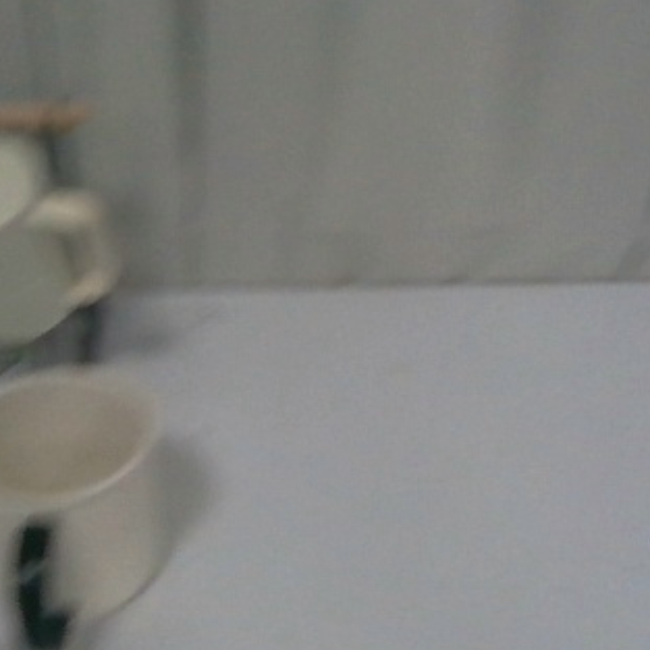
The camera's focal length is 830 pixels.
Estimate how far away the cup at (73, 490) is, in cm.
40.5
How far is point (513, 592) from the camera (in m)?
0.403
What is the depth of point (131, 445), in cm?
40.8
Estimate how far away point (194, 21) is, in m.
0.503
